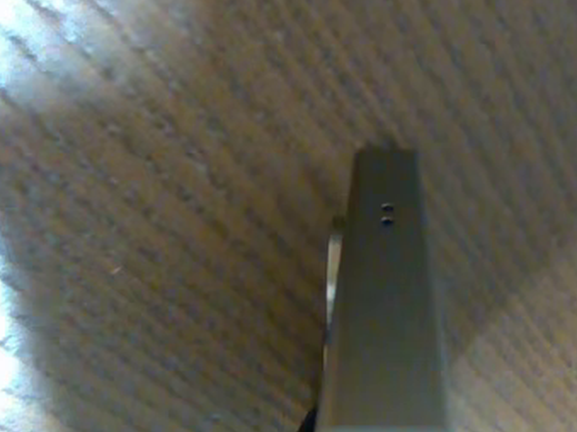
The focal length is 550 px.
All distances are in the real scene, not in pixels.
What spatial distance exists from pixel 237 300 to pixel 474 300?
0.137 feet

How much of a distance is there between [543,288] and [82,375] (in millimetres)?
79

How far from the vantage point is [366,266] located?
6.3 centimetres

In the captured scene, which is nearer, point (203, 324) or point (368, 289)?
point (368, 289)

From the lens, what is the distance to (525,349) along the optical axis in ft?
0.339

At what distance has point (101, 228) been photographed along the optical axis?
0.250 ft

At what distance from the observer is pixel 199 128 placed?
0.073 metres

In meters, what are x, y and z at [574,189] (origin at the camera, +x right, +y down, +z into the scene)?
(0.049, -0.005, 0.089)

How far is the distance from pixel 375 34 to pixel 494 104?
22 millimetres

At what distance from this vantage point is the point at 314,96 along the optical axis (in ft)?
0.242

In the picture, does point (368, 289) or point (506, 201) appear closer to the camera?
point (368, 289)

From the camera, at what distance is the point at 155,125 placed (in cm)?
7.2

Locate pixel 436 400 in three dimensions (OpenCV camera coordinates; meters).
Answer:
(0.014, 0.017, 0.050)

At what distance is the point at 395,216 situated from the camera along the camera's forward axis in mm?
70

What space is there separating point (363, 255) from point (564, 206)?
0.047 metres

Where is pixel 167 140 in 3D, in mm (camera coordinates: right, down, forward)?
(-14, -9, 73)

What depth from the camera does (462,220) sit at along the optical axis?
0.087 metres

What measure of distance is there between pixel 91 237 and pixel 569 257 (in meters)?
0.079

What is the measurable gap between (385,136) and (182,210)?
0.029 m

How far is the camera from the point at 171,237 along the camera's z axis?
0.078 metres
